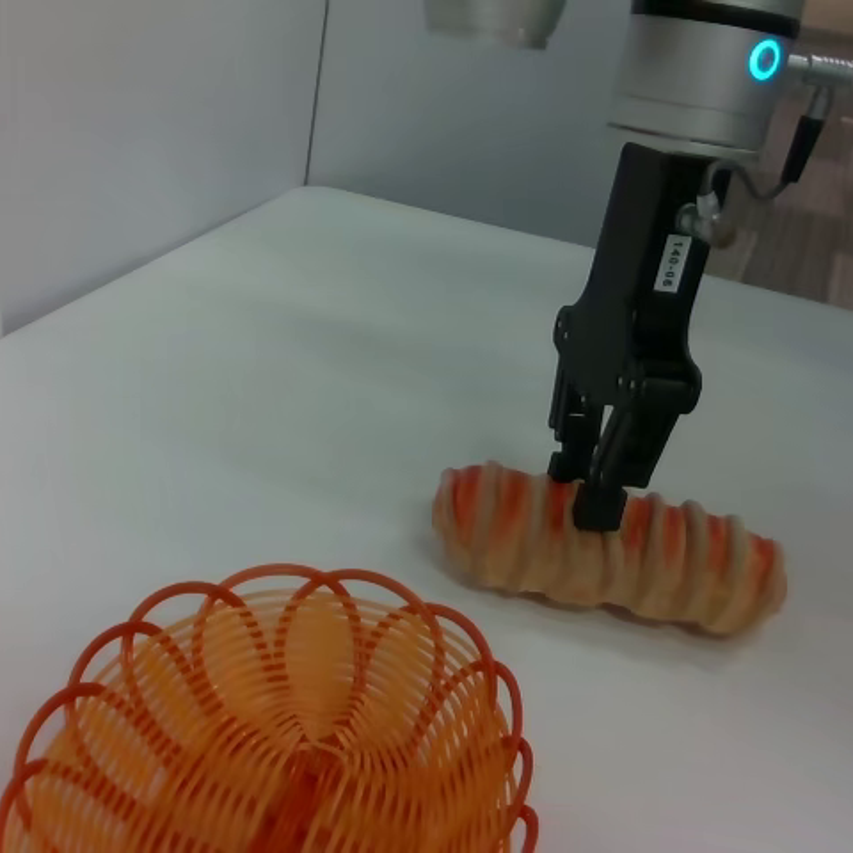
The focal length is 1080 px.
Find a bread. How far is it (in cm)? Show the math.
Location: (676, 562)
Endpoints: (432, 514), (785, 586)
Size in pixels = √((785 − 432)² + (586 − 514)²) = 360 px
True size ≈ 13.6 cm
Distance = focal length × true size ÷ size in pixels = 1080 × 13.6 ÷ 360 = 40.8 cm
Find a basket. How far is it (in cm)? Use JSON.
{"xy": [283, 709], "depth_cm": 34.9}
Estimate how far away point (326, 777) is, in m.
0.328
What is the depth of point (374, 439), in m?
0.539
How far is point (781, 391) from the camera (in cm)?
63.8
